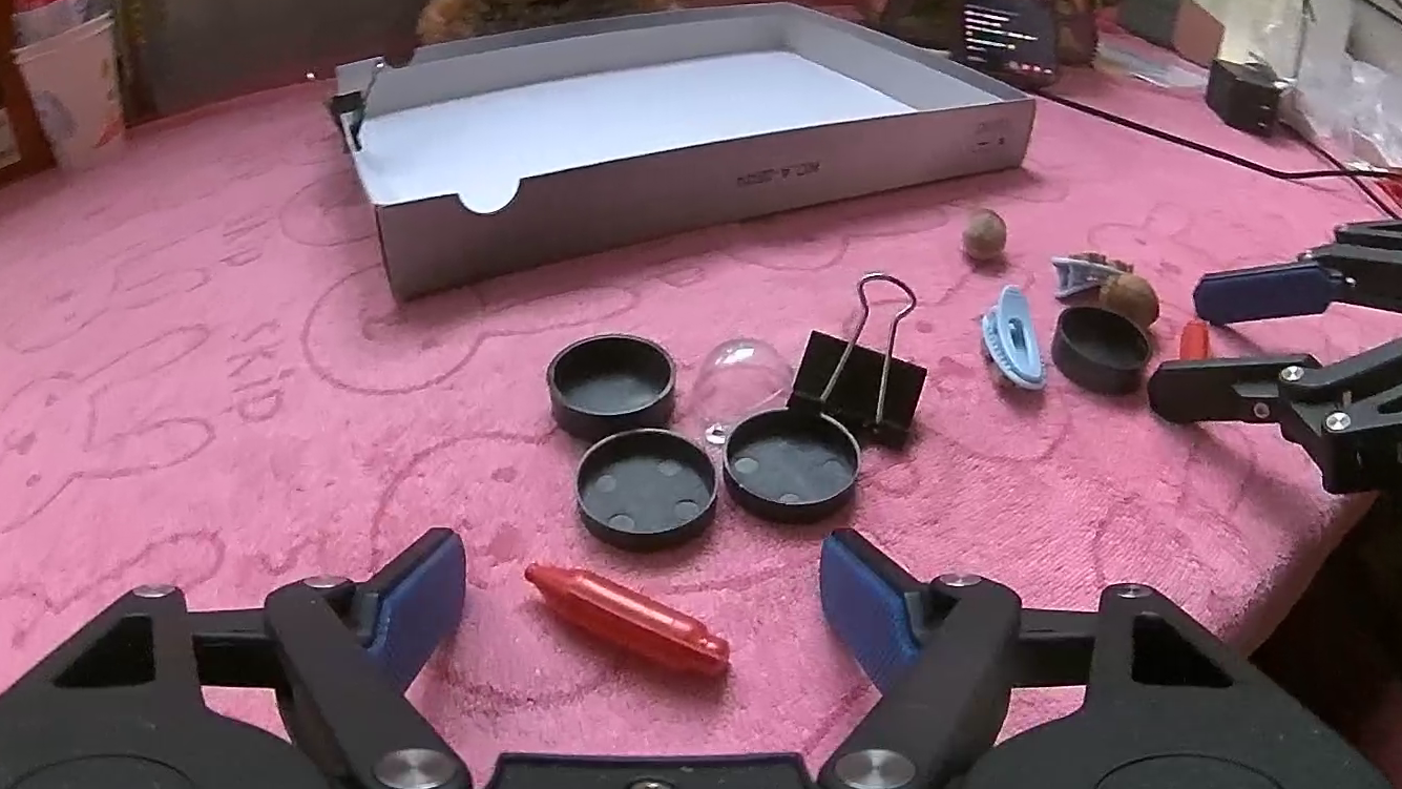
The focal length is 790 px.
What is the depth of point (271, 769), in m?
0.055
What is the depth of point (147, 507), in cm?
17.9
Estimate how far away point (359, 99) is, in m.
0.338
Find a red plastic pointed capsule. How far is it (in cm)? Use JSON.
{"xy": [598, 602], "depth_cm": 14.9}
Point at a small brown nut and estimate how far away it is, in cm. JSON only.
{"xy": [1128, 294], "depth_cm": 22.9}
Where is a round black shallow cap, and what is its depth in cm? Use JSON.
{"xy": [644, 484], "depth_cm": 18.4}
